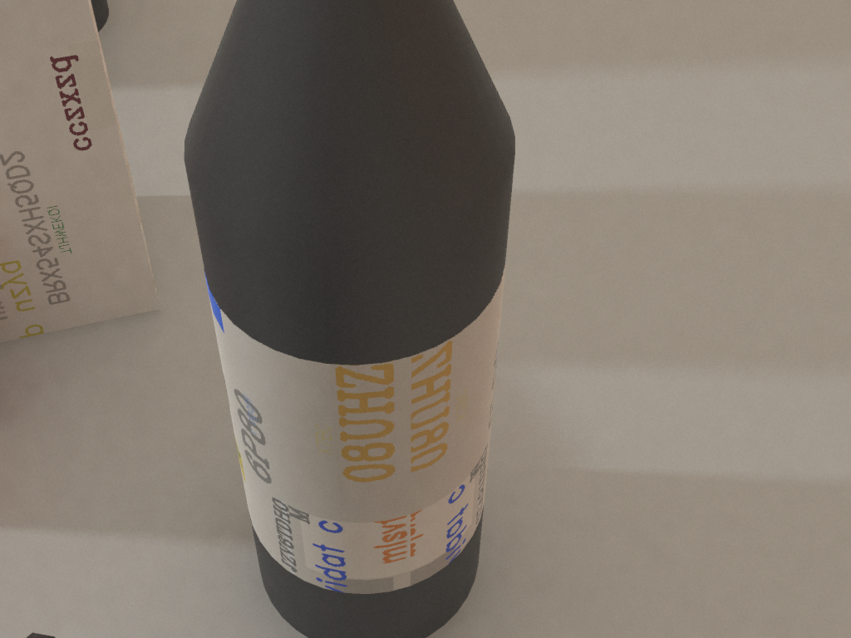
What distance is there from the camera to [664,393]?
0.465m

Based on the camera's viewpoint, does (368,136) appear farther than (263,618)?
No

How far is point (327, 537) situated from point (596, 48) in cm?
35.1

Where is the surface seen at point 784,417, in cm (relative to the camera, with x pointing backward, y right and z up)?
(-45.8, 13.6, -3.7)

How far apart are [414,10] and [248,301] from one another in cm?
7.8

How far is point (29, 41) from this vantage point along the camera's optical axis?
38.3 cm

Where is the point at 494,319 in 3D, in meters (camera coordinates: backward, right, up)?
(-0.305, 0.018, 0.000)

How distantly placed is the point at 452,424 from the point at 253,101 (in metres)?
0.108

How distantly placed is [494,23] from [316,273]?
0.394 metres

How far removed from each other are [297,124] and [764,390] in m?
0.282

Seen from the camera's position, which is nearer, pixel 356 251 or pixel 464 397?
pixel 356 251

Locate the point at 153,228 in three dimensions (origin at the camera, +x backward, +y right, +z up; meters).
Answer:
(-0.520, -0.117, 0.039)

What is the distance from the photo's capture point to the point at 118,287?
1.552 ft

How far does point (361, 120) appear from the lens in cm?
24.0

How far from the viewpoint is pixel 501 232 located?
0.281 m

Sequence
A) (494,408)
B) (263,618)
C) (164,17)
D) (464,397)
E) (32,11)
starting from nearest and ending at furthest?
(464,397)
(32,11)
(263,618)
(494,408)
(164,17)

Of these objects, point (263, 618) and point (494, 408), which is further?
point (494, 408)

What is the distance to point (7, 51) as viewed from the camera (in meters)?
0.383

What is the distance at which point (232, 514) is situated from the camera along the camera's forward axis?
42.7 cm

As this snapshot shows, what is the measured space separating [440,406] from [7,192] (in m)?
0.204

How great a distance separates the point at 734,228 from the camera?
52.5 cm

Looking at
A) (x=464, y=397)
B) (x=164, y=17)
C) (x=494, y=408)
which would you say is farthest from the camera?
(x=164, y=17)

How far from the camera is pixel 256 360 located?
0.291 meters
